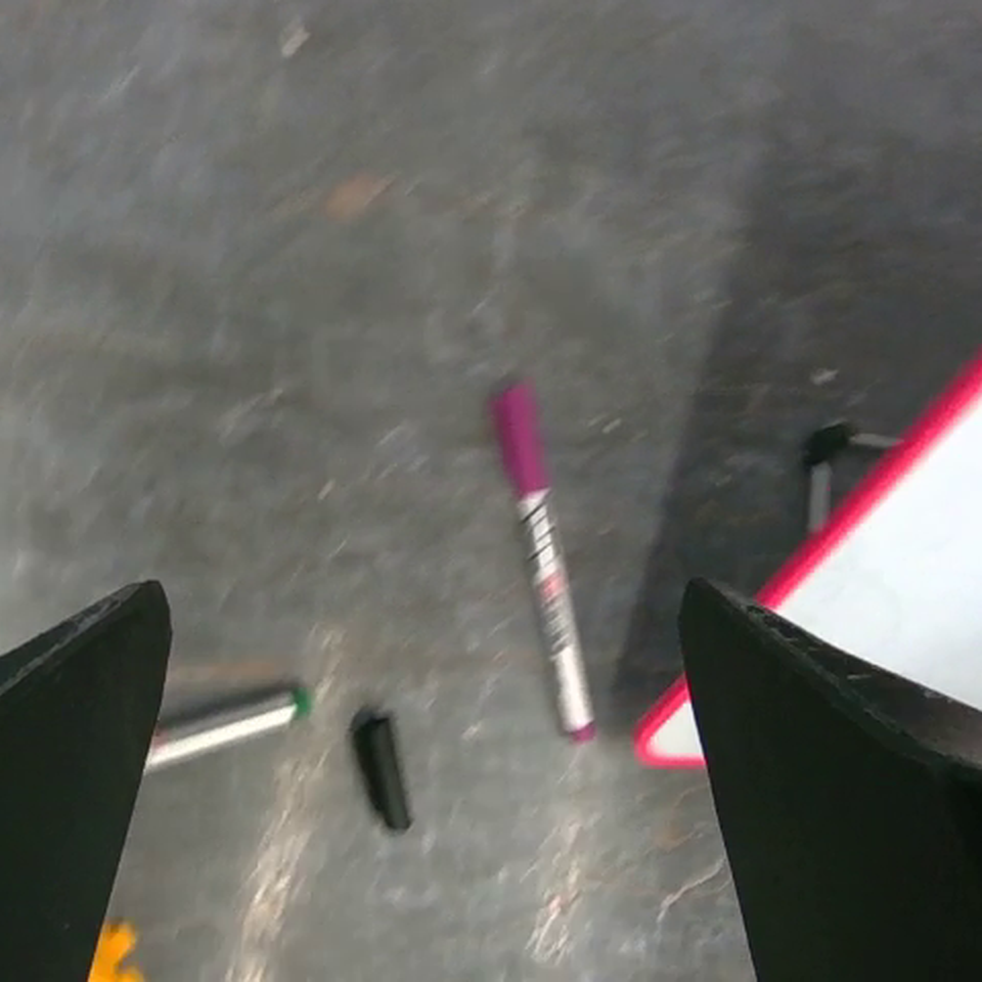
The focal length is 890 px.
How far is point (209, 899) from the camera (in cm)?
29.9
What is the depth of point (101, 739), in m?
0.119
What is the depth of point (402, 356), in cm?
32.4
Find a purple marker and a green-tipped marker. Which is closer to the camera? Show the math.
Purple marker: pixel (514, 404), depth: about 33.1 cm
Green-tipped marker: pixel (244, 717), depth: about 29.5 cm
Compare the depths: 29.5 < 33.1
Closer to the camera: green-tipped marker
